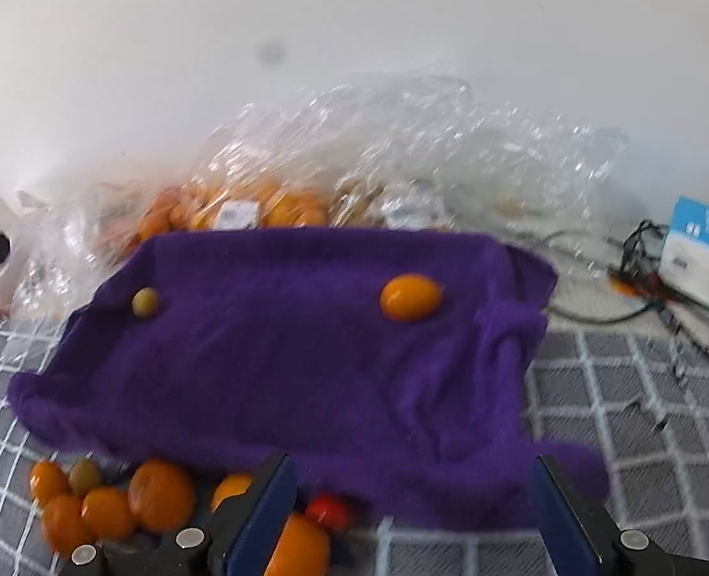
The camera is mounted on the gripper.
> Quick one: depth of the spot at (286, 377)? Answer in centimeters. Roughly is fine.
25
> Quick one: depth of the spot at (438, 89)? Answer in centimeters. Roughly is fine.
37
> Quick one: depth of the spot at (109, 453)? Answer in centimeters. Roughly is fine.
20
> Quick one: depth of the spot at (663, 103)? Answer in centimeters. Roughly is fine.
32
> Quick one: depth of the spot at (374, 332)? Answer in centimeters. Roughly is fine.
27
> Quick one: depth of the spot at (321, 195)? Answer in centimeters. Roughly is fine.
40
